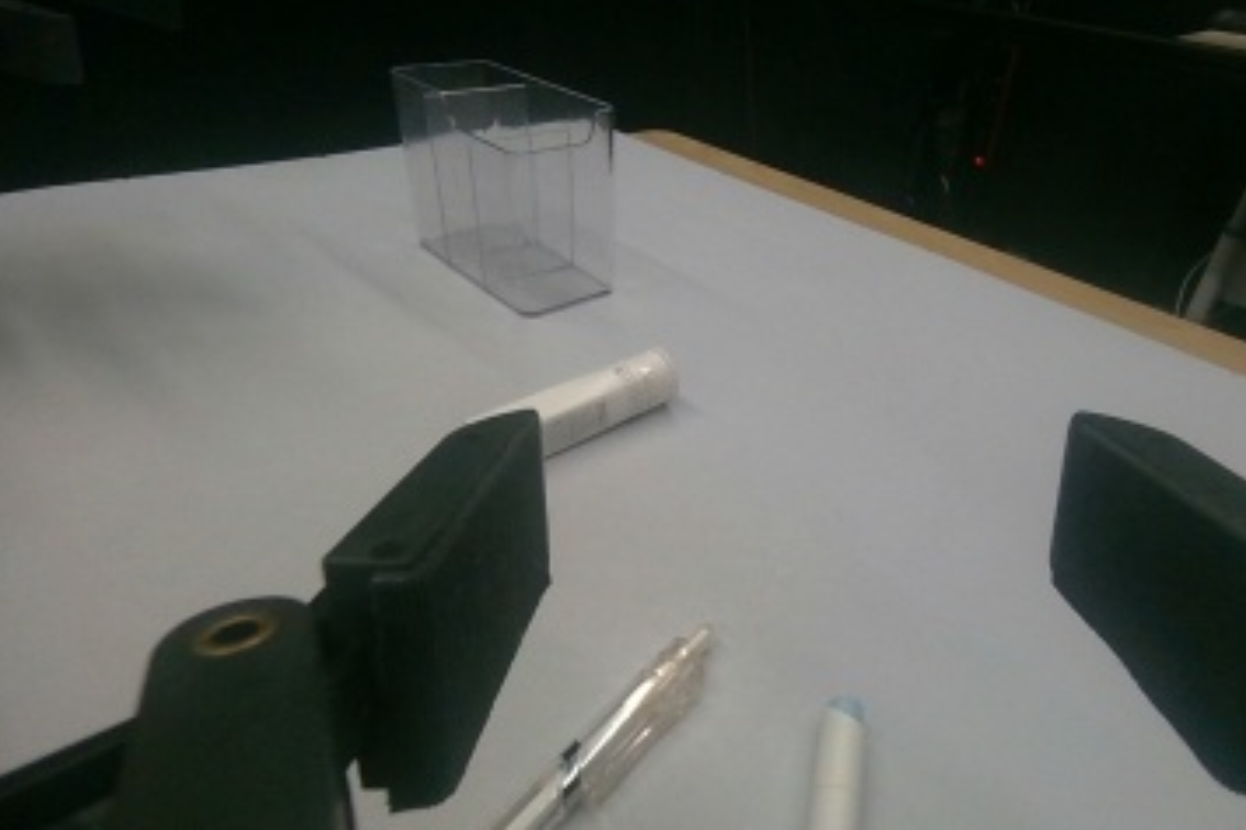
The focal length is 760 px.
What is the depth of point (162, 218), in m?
0.470
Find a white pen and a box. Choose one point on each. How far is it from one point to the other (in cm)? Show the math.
White pen: at (607, 397), depth: about 31.1 cm
Box: at (509, 138), depth: about 38.0 cm
Difference in the image plane: about 14.4 cm
Depth difference = 38.0 - 31.1 = 6.9 cm
Distance = sqrt(difference in the image plane^2 + depth difference^2) = sqrt(14.4^2 + 6.9^2) = 16.0 cm
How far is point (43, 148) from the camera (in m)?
0.881
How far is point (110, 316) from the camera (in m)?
0.367
